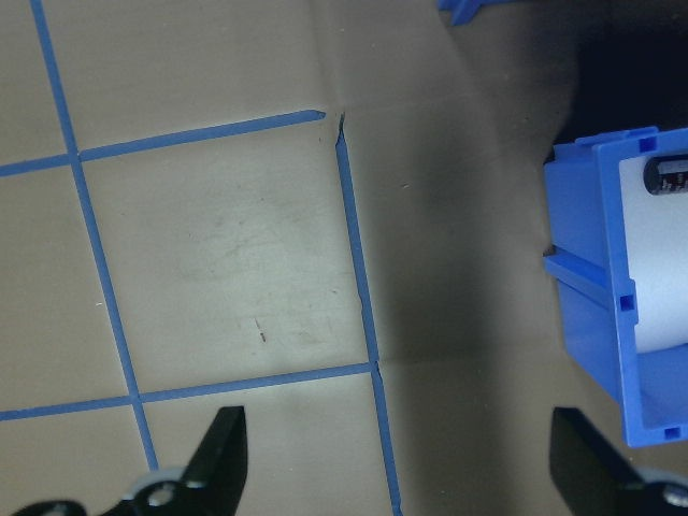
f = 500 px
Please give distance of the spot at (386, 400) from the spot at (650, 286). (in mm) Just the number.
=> 260
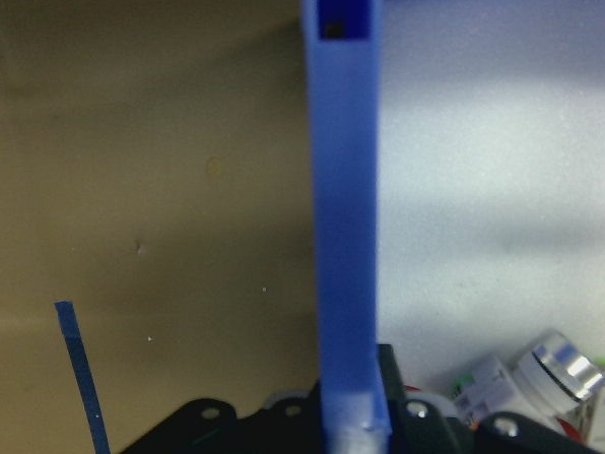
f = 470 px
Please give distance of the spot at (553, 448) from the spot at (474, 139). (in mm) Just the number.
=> 128
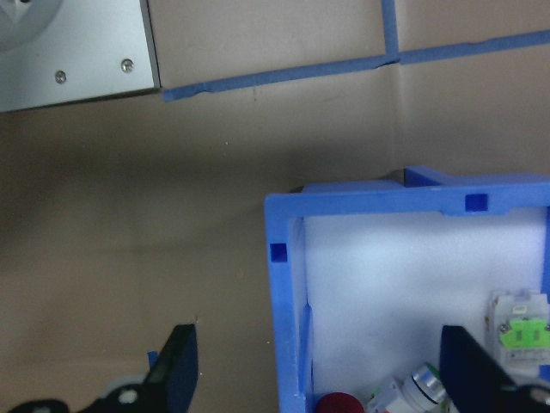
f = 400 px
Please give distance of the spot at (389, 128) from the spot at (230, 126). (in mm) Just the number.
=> 131
